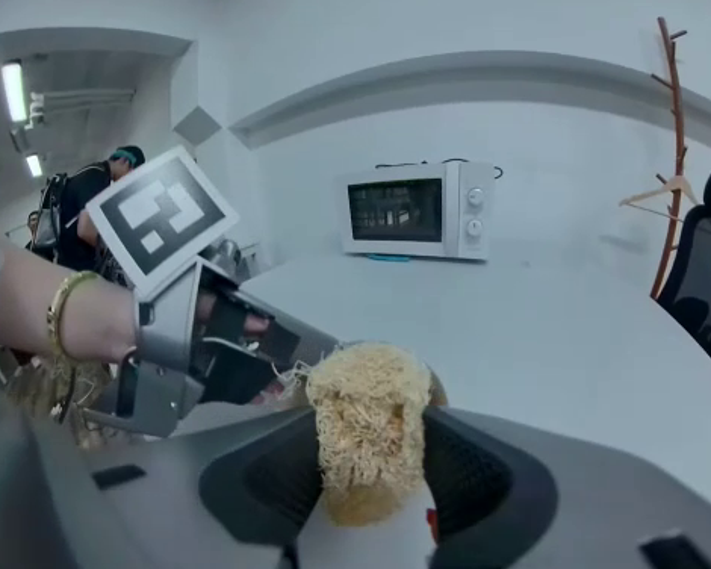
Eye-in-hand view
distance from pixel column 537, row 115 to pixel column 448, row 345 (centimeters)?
~102.1 cm

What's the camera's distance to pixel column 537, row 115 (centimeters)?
Around 62.7 cm.

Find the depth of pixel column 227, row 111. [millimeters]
It's about 1121 mm away.

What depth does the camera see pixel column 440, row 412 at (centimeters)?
About 8.4 cm from the camera.

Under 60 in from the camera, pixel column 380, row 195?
Yes

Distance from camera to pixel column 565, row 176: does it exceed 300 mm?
Yes

